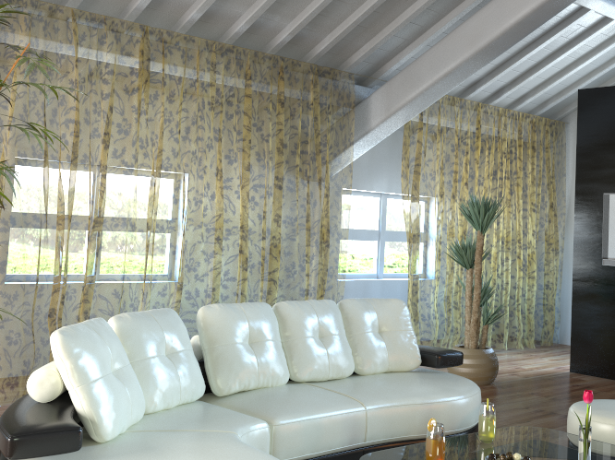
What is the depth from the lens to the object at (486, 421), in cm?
355.9
